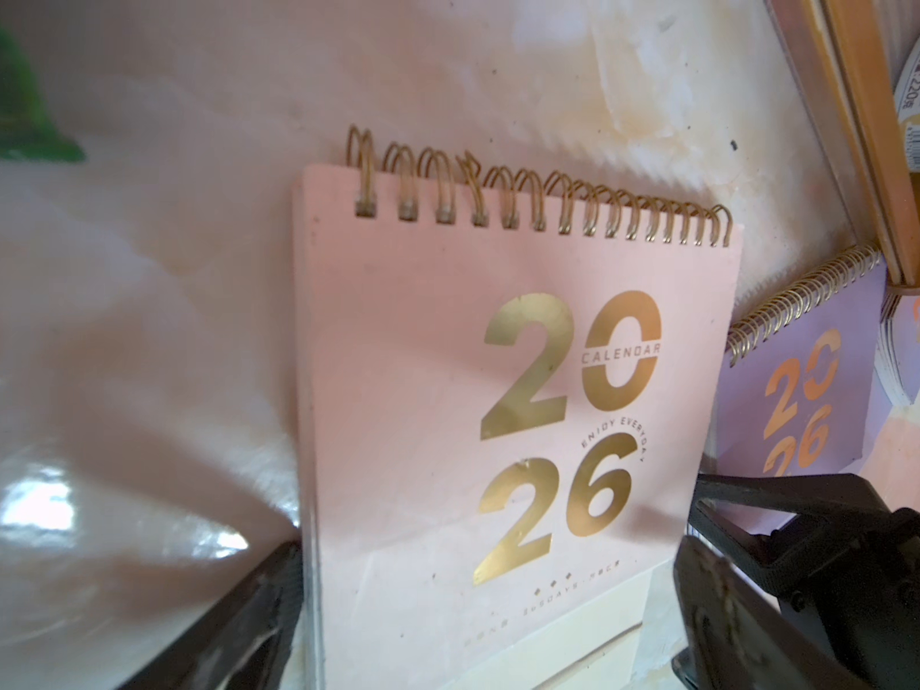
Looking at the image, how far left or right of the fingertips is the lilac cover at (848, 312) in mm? Right: 194 millimetres
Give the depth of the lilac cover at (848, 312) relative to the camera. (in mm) 205 millimetres
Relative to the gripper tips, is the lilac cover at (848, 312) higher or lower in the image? Higher
